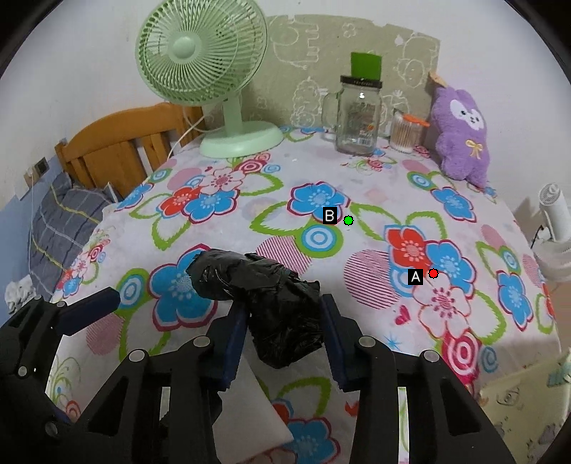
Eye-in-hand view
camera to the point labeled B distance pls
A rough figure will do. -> Roughly 237 mm.
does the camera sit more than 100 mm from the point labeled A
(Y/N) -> Y.
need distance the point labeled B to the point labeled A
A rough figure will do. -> That's roughly 111 mm.
